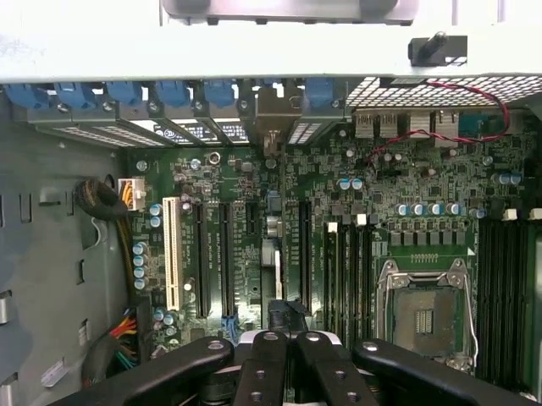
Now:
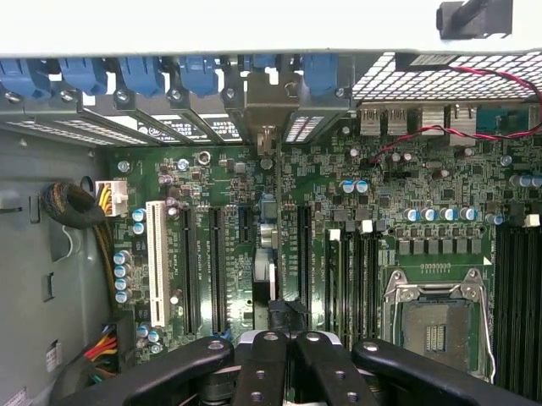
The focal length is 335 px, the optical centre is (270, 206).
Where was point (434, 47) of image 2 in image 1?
[407, 73]
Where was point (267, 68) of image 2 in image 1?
[274, 84]
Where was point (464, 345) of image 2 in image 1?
[450, 328]
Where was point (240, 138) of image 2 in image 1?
[247, 140]
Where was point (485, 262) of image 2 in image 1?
[469, 253]
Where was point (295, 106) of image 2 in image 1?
[297, 116]
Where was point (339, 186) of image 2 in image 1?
[336, 183]
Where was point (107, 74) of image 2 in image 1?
[142, 88]
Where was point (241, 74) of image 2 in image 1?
[253, 89]
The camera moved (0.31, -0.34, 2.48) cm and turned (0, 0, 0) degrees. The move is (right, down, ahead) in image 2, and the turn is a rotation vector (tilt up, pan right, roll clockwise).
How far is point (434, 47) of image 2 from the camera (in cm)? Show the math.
Match in image 1: (407, 73)
Lens distortion: small
Without the rotation = (407, 73) rotated by (0, 0, 0) degrees = (407, 73)
Shift in x = 407 - 434 = -27 px
Pixels from centre = 407 - 270 = 137 px
Depth = (focal length * move right - pixels from centre * move ahead) / shift = (335 * 0.31 - 137 * 2.48) / (-27) = (103.85 - 339.76) / (-27) = -235.91 / (-27) = 8.7 cm
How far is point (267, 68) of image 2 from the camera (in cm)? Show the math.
Match in image 1: (274, 84)
Lens distortion: small
Without the rotation = (274, 84) rotated by (0, 0, 0) degrees = (274, 84)
Shift in y = 84 - 68 = 16 px
Pixels from centre = 84 - 206 = -122 px
Depth = (focal length * move down - pixels from centre * move ahead) / shift = (335 * (-0.34) - (-122) * 2.48) / 16 = (-113.9 - (-302.56)) / 16 = 188.66 / 16 = 11.8 cm
